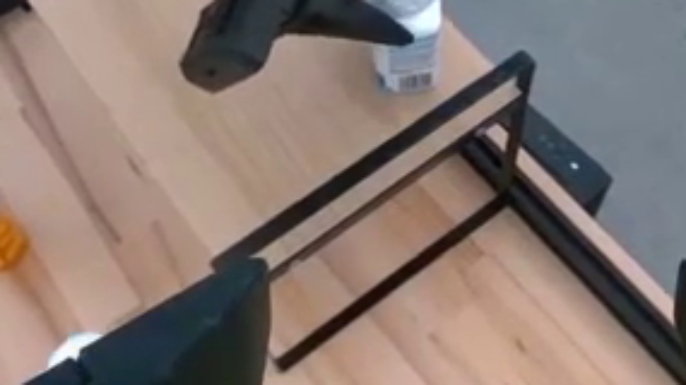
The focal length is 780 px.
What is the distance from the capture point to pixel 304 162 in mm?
439

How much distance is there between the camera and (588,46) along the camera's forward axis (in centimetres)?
165.8

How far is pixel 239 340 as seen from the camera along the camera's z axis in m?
0.093

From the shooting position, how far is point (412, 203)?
0.585 m

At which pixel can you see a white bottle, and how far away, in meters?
(407,18), 0.402 meters

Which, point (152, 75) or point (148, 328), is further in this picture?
point (152, 75)

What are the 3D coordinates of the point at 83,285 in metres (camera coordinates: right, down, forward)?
(-0.183, 0.065, 0.578)

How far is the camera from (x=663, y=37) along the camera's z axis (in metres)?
1.652

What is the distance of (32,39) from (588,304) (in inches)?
19.89

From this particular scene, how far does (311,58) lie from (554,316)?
0.243 m

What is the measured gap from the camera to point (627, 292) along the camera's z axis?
525 millimetres

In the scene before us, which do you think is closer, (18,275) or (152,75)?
(152,75)

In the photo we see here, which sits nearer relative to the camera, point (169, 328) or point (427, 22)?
point (169, 328)

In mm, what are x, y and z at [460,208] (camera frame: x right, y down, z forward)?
(89, 11, 580)

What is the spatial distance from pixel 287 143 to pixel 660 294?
11.09 inches

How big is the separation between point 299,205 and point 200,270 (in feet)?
0.680

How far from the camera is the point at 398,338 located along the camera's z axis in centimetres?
54.0

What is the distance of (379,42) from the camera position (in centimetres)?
40.1
